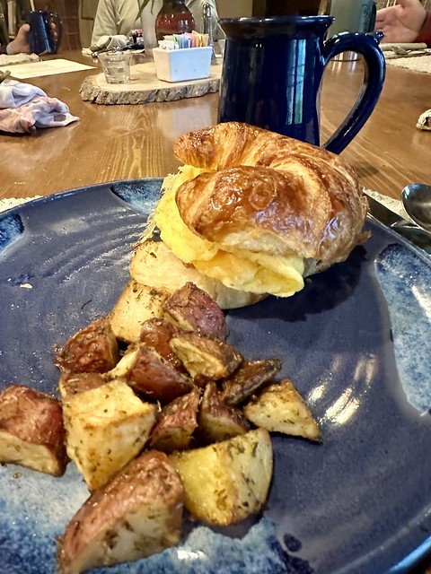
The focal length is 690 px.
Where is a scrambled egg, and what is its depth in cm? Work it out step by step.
Location: (218, 256)
Endpoints: (157, 207), (292, 293)
Apparent span = sqrt((292 - 157)^2 + (293 - 207)^2) = 160 px
Physical span ≈ 8.8 cm
Depth = focal length * physical span / apparent span = 690 * 8.8 / 160 = 38.0 cm
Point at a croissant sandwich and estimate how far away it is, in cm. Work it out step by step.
Location: (250, 215)
Endpoints: (138, 246), (359, 190)
Apparent span = sqrt((359 - 138)^2 + (246 - 190)^2) = 228 px
Physical span ≈ 12.5 cm
Depth = focal length * physical span / apparent span = 690 * 12.5 / 228 = 37.8 cm
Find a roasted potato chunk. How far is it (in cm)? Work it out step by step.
Location: (106, 430)
Endpoints: (84, 480), (126, 382)
Apparent span = sqrt((126 - 84)^2 + (480 - 382)^2) = 107 px
Physical span ≈ 4.3 cm
Depth = focal length * physical span / apparent span = 690 * 4.3 / 107 = 27.7 cm
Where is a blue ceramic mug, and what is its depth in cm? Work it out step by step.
Location: (292, 75)
Endpoints: (224, 63), (380, 90)
Apparent span = sqrt((380 - 224)^2 + (90 - 63)^2) = 158 px
Physical span ≈ 10.5 cm
Depth = focal length * physical span / apparent span = 690 * 10.5 / 158 = 45.9 cm
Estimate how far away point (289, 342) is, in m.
0.353
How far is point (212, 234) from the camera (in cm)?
36.1
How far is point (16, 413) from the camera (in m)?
0.290
